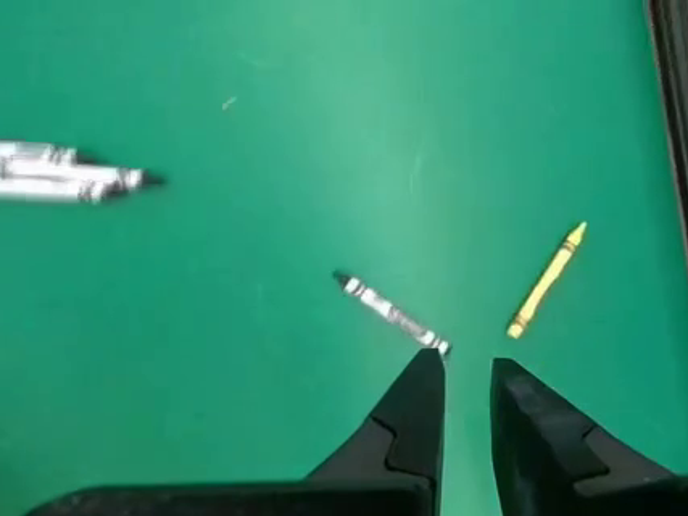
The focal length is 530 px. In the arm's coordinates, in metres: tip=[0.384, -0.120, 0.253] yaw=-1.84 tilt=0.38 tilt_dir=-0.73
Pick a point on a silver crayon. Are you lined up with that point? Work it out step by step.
Silver crayon: at (393, 313)
Spot straight below the gripper: (372, 316)
Offset right in the picture: about 0.013 m
Offset up in the picture: about 0.002 m
Picture right, in the arm's axes = (cos(yaw), sin(yaw)) = (cos(-1.84), sin(-1.84)) = (-0.266, -0.964)
Picture up, in the arm's axes = (-sin(yaw), cos(yaw)) = (0.964, -0.266)
Move = offset right * picture right + offset up * picture up = 0.013 * (-0.266, -0.964) + 0.002 * (0.964, -0.266) = (-0.002, -0.013) m
Target = tip + move = (0.384, -0.120) + (-0.002, -0.013) = (0.382, -0.133) m
Length of the move = sqrt((-0.002)^2 + (-0.013)^2) = 0.013 m
Lined up (within 0.02 m)? 0.013 < 0.02, so yes
